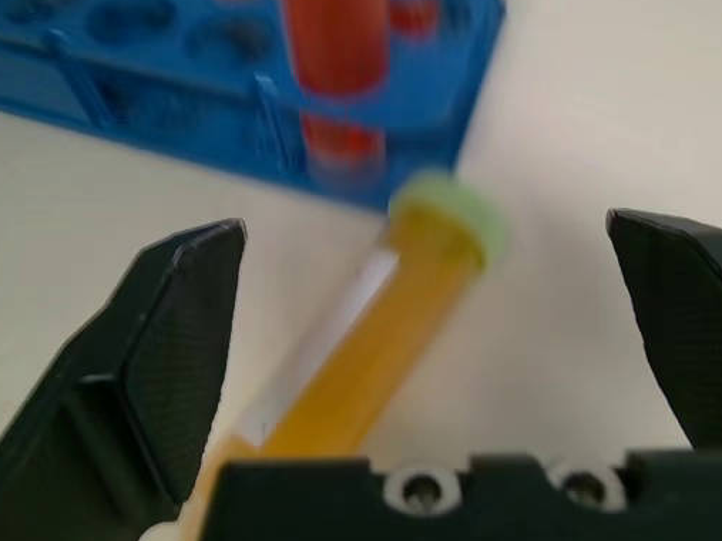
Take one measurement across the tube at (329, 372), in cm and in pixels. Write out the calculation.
Actual span ~ 2.7 cm
Opposite edges: (296, 348), (383, 410)
Span in pixels = sqrt((383 - 296)**2 + (410 - 348)**2) = 107 px
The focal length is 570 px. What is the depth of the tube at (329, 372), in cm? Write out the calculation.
Depth = focal length * actual span / span in pixels = 570 * 2.7 / 107 = 14.4 cm
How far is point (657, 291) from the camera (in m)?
0.09
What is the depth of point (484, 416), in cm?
14.5
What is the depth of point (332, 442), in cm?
12.6
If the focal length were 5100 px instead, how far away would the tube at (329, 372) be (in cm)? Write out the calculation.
Depth = focal length * actual span / span in pixels = 5100 * 2.7 / 107 = 128.7 cm
